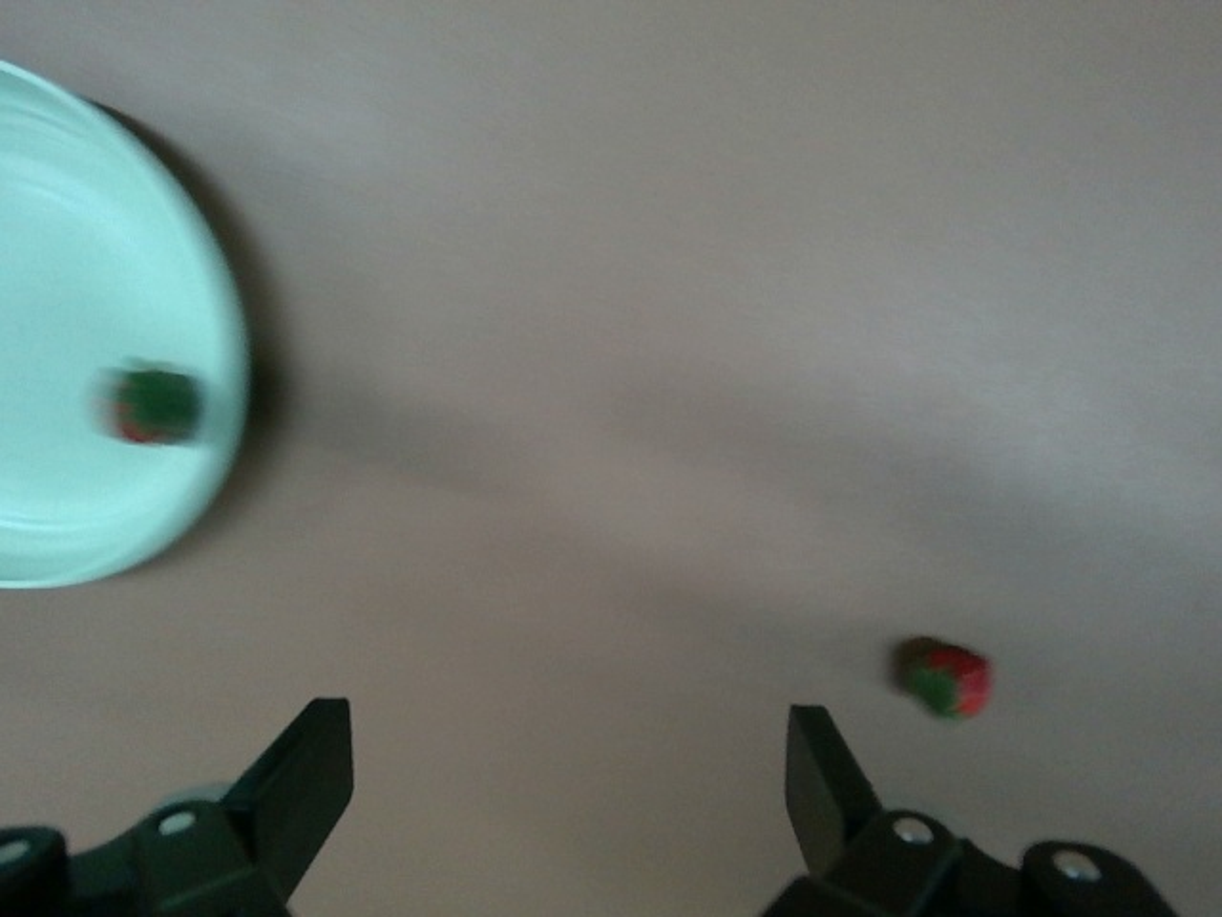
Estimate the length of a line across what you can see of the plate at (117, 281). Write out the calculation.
Actual size ≈ 16.6 cm
Edges: (124, 128), (124, 568)
Size in pixels = 568 - 128 = 440 px
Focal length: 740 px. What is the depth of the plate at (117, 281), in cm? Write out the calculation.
Distance from the camera = focal length × actual size / size in pixels = 740 × 16.6 / 440 = 27.9 cm
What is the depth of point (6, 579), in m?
0.30
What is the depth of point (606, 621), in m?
0.33
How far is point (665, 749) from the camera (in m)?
0.34
